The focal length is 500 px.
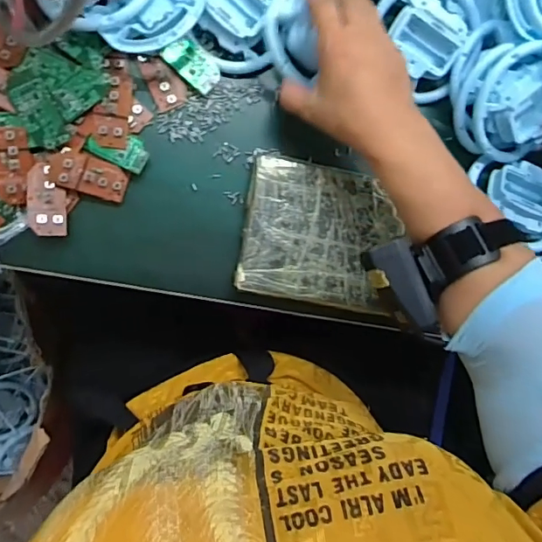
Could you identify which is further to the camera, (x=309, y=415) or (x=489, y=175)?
(x=489, y=175)

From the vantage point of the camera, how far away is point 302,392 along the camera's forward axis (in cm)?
43.0

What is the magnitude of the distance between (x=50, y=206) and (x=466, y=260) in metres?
0.33

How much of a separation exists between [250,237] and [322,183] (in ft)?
0.27

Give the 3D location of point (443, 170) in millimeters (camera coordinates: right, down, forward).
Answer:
(127, -74, 366)

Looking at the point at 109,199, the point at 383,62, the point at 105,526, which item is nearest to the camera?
the point at 105,526

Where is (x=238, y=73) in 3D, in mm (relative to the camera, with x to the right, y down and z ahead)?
(-29, -176, 445)

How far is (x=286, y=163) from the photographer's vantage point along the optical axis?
44.0cm

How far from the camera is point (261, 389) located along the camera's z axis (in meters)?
0.43

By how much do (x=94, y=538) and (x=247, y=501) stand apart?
0.254ft

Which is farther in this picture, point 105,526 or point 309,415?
point 309,415

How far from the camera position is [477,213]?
36.0cm

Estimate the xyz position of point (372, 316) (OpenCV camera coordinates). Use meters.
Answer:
(0.092, 0.041, 0.450)

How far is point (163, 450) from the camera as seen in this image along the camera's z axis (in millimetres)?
294

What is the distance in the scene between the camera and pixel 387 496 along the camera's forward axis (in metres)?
0.27

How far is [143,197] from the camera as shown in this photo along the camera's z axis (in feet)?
1.45

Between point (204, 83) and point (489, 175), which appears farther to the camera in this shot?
point (489, 175)

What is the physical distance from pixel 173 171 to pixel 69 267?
4.82 inches

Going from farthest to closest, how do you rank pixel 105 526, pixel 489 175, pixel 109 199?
pixel 489 175 > pixel 109 199 > pixel 105 526

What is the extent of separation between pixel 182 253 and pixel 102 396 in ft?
0.83

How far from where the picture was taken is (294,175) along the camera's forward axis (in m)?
0.44

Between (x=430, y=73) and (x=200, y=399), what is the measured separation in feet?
1.17

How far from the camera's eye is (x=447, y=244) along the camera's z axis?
1.156 feet
